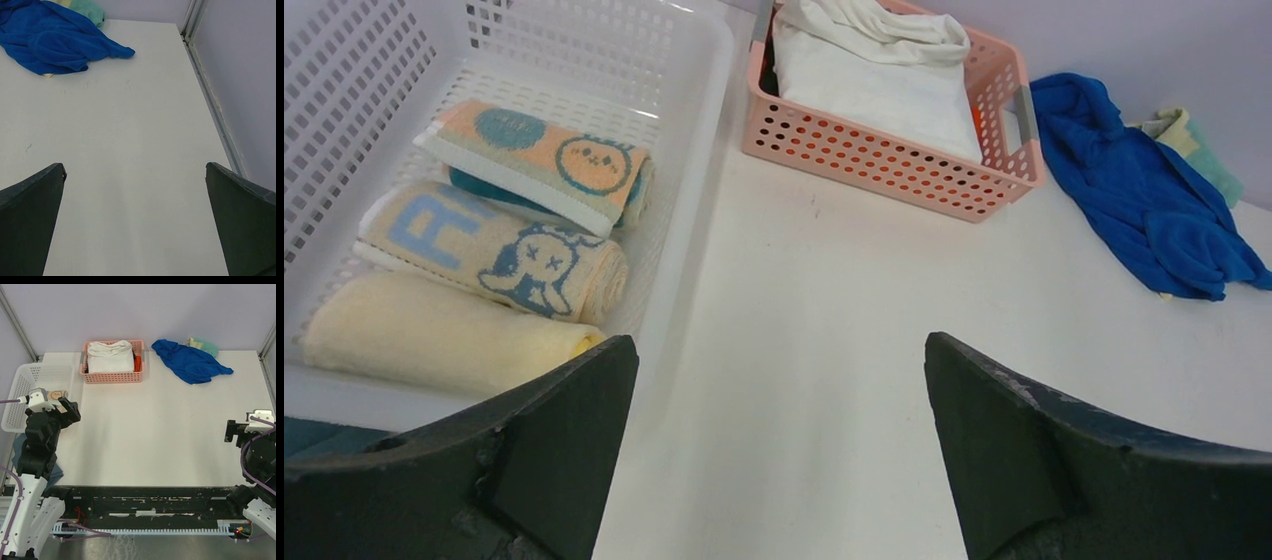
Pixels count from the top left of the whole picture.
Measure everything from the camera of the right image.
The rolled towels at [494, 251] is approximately 5.4 cm in width.
